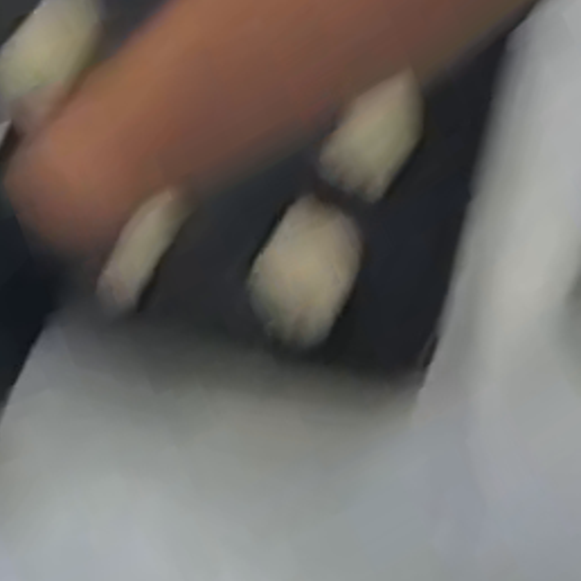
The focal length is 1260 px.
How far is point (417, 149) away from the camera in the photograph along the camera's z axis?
668mm

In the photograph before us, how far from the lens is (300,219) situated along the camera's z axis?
0.62 meters

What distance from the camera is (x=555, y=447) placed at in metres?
0.57

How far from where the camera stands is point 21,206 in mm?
489

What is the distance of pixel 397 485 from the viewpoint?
550mm

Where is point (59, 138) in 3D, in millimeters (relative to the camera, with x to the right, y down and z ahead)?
(-87, -58, 476)

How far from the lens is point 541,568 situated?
52.3 centimetres

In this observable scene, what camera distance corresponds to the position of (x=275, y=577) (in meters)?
0.52

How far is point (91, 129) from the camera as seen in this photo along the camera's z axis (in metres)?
0.47

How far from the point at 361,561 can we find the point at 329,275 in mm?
144

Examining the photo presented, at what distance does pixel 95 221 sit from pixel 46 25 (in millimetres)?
235

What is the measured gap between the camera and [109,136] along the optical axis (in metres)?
0.48

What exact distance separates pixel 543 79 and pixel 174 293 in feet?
0.71

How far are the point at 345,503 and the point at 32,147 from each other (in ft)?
0.66

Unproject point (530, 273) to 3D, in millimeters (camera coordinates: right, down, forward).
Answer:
(119, -8, 624)

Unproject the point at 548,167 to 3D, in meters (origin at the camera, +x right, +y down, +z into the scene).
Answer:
(0.127, -0.061, 0.618)

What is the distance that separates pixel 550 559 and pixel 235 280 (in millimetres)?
231

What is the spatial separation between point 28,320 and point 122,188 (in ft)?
0.24
